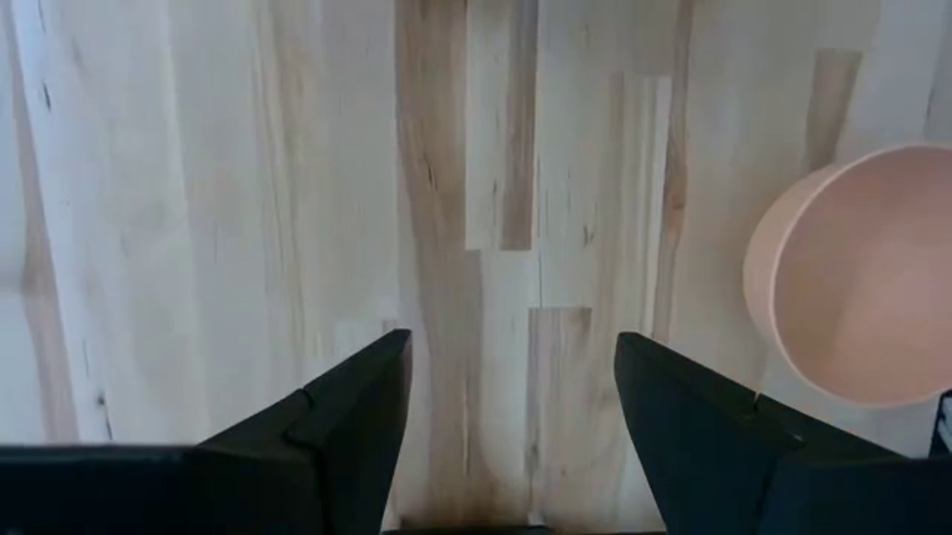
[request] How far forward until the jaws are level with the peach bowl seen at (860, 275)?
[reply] 0.225 metres.
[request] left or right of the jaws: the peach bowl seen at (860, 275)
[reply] Right.
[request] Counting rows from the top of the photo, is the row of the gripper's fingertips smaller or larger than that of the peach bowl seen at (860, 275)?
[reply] Larger.
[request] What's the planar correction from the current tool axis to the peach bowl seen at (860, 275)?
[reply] Right: 0.263 metres, down: 0.064 metres.
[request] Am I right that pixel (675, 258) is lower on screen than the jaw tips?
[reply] No.
